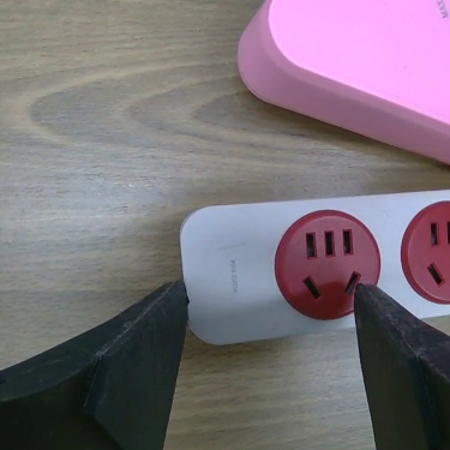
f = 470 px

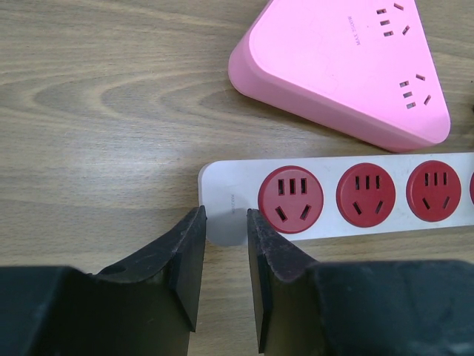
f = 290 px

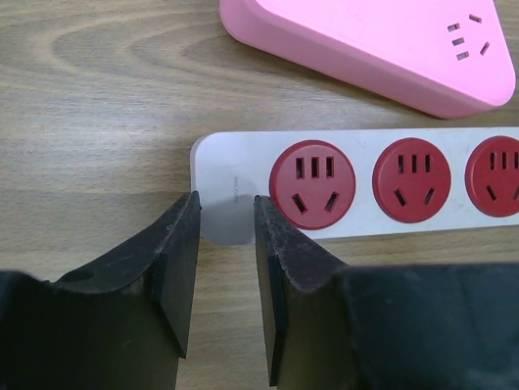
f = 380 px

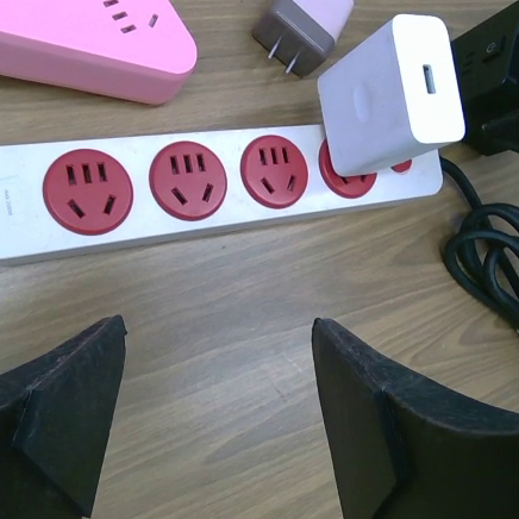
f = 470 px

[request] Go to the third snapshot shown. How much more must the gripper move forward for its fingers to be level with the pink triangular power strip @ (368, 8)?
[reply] 5.6cm
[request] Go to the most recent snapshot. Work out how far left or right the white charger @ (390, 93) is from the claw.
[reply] right: 7.0cm
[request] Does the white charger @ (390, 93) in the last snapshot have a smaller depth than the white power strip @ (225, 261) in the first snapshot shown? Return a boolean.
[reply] false
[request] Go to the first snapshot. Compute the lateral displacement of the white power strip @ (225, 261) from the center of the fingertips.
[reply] left: 1.5cm
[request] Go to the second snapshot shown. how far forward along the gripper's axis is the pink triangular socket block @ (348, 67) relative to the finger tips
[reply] 5.8cm
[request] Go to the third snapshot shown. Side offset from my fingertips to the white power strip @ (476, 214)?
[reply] right: 11.2cm
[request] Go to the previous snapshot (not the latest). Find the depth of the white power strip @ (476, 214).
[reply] 17.3cm
